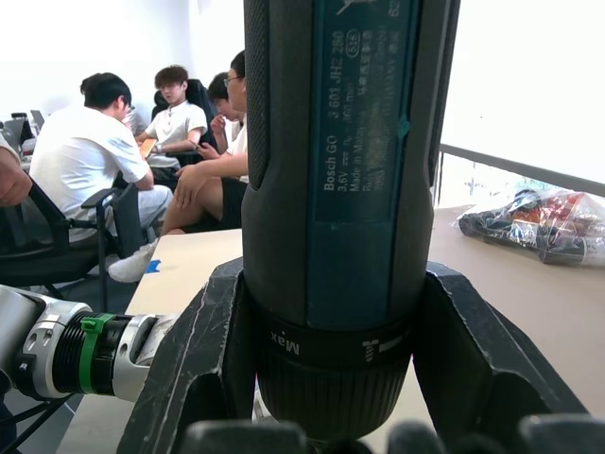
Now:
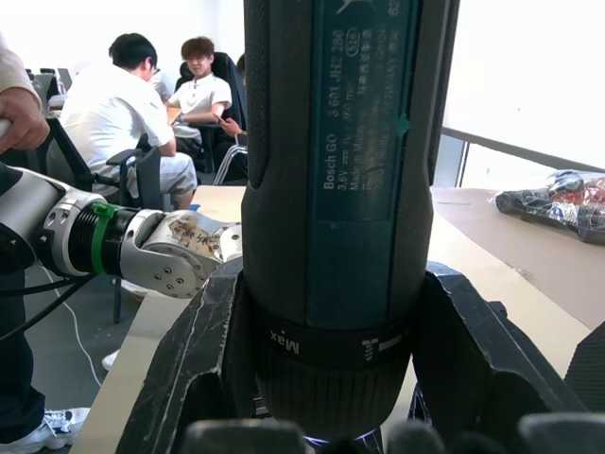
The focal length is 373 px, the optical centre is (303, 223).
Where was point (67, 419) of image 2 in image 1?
out of view
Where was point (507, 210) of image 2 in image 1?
[470, 233]
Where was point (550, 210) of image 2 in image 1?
[510, 232]
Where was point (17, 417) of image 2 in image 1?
out of view
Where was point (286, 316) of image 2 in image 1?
on the gripper
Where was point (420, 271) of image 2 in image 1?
on the gripper
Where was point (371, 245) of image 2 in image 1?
on the gripper
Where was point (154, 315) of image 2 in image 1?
[91, 413]
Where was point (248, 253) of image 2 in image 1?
on the gripper
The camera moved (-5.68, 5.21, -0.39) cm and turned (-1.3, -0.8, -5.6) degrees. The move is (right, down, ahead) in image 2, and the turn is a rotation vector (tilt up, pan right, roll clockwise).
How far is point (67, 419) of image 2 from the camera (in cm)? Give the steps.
Same point in image 1: out of view, so can't triangulate
Estimated depth ≈ 95.0 cm
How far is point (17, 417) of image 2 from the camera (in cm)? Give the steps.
Same point in image 1: out of view, so can't triangulate
Estimated depth ≈ 86.0 cm
